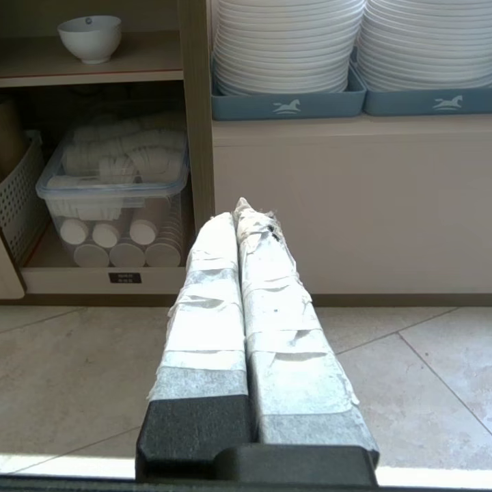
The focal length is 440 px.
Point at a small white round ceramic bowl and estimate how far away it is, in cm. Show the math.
Location: (90, 35)
Edge pixels: (61, 39), (120, 39)
Size in the image = 120 − 61 = 59 px
Real size ≈ 10.2 cm
Distance = focal length × real size ÷ size in the image = 440 × 10.2 ÷ 59 = 76.1 cm
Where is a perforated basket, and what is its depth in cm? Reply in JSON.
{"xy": [17, 206], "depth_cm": 100.6}
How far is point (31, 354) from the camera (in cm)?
93.1
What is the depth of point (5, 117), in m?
1.001
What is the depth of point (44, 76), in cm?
77.8
